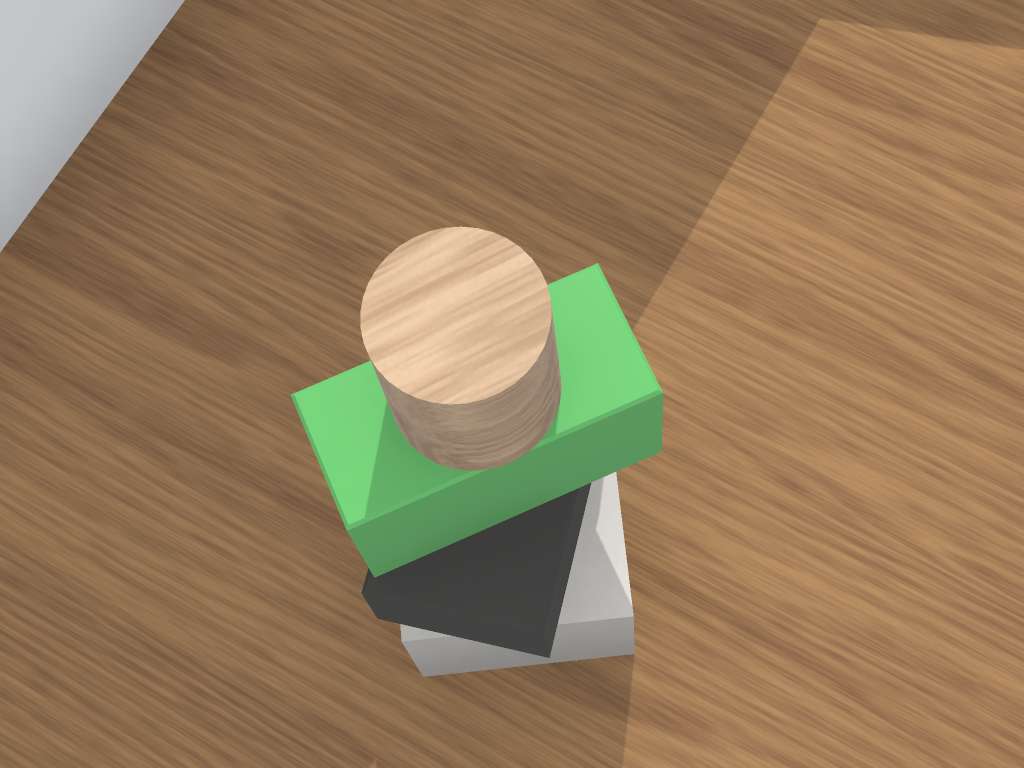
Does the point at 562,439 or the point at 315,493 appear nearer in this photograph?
the point at 562,439

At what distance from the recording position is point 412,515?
316mm

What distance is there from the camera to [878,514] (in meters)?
0.401

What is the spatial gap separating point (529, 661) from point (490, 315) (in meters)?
0.131

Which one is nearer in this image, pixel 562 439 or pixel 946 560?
pixel 562 439

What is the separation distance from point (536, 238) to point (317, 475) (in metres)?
0.080

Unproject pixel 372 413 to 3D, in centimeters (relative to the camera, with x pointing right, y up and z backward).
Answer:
(-2.5, -0.5, -31.5)

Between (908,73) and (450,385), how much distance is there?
0.211 m

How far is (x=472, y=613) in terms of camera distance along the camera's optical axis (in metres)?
0.337

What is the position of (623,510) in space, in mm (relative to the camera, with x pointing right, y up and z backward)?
(26, -29, -406)

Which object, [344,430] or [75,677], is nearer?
[344,430]

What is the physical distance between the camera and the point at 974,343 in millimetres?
414

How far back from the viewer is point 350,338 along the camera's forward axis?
42.6 centimetres

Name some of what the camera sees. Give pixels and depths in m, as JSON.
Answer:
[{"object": "block", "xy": [456, 504], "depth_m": 0.321}]

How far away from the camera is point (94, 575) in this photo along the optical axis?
40.9cm

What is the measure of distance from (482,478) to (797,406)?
0.122m

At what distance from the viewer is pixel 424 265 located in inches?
11.28

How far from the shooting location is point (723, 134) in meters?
0.438
